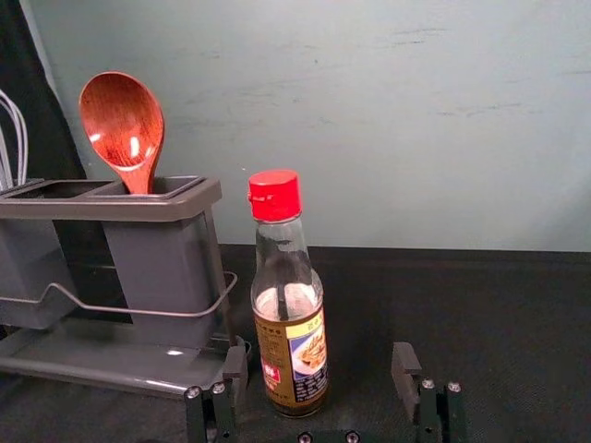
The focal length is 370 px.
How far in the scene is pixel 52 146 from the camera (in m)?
0.831

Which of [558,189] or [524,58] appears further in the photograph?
[558,189]

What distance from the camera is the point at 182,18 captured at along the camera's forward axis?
0.718m

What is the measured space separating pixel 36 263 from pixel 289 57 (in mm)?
578

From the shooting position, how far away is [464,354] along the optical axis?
309 millimetres

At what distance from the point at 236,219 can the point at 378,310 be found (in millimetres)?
559

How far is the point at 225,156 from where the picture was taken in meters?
0.816

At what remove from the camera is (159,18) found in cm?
72.7

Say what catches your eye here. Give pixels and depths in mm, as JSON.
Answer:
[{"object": "soy sauce bottle", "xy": [292, 345], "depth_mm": 237}]

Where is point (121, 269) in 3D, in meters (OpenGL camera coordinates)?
(-0.120, -0.033, -0.251)

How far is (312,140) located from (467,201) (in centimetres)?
34.3

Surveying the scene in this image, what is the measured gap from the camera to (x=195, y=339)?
0.861 ft

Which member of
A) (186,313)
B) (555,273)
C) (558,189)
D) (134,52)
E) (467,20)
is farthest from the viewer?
(134,52)

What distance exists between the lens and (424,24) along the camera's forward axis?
2.087 ft

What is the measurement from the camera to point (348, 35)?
667mm

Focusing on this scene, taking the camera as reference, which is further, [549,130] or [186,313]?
[549,130]

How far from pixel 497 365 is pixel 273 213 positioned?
232mm

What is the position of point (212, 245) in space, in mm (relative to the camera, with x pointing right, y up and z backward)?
(-59, -16, -263)
